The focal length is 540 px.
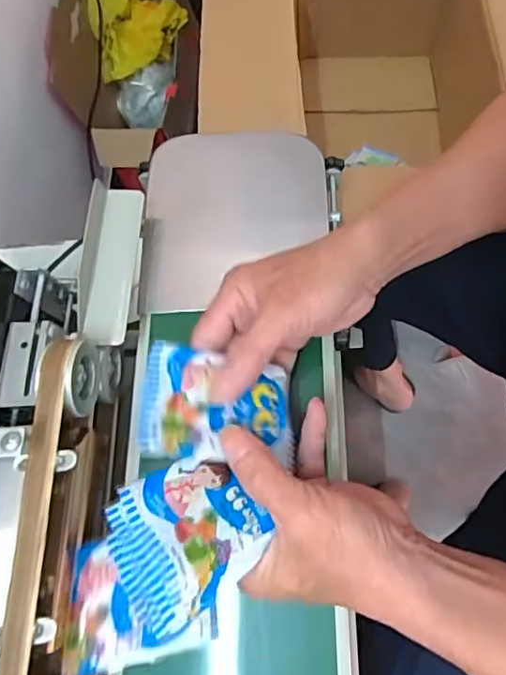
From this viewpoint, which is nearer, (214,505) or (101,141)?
(214,505)

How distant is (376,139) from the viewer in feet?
2.988

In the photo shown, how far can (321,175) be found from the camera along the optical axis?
0.494m

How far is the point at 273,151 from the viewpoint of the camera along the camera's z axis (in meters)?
0.483

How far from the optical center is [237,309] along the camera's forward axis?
358 mm

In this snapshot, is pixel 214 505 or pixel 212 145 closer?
pixel 214 505

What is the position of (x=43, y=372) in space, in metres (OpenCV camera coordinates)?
(-0.124, 0.015, 0.370)

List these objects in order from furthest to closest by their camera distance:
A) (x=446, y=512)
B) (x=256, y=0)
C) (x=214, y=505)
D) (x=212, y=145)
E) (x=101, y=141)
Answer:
(x=446, y=512)
(x=101, y=141)
(x=256, y=0)
(x=212, y=145)
(x=214, y=505)

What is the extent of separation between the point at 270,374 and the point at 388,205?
14.0 cm

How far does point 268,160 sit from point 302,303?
0.211 m

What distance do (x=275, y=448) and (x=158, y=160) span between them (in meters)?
0.272

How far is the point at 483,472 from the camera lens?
1.027m

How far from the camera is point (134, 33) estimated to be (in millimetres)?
984

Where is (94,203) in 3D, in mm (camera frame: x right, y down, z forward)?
(-119, -108, 431)

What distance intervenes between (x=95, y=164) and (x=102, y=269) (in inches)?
24.28

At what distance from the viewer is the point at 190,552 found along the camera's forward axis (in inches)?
11.88

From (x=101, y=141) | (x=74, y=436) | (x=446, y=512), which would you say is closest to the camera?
(x=74, y=436)

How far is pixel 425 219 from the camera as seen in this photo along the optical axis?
34.8 centimetres

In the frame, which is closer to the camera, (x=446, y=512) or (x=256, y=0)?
(x=256, y=0)

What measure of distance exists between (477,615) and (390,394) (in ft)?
2.185

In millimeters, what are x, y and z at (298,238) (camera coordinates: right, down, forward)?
(47, -100, 518)

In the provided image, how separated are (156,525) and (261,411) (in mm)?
91

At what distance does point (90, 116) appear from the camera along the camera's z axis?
110.8cm
